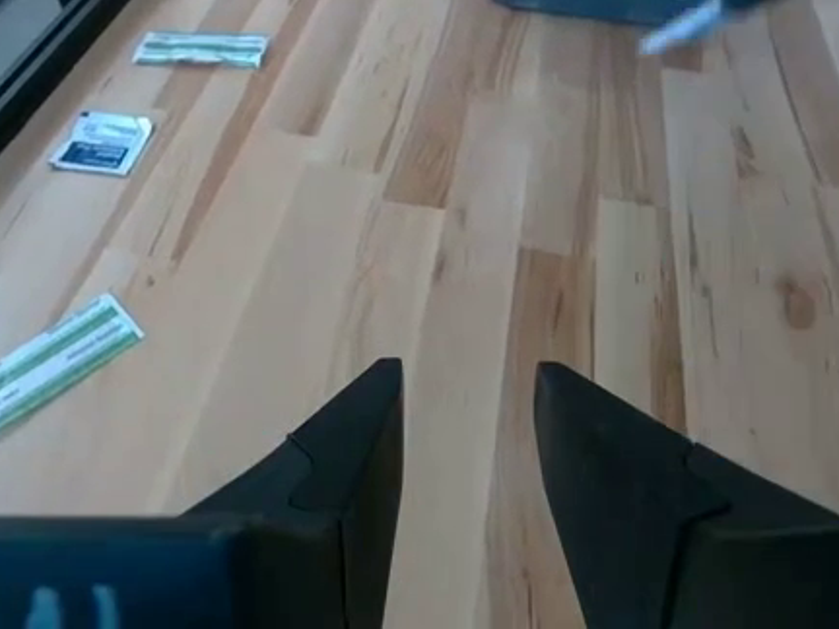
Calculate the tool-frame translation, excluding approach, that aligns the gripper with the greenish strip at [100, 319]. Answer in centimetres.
17.6 cm left / 7.0 cm down
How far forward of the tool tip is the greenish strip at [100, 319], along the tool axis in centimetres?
19.8 cm
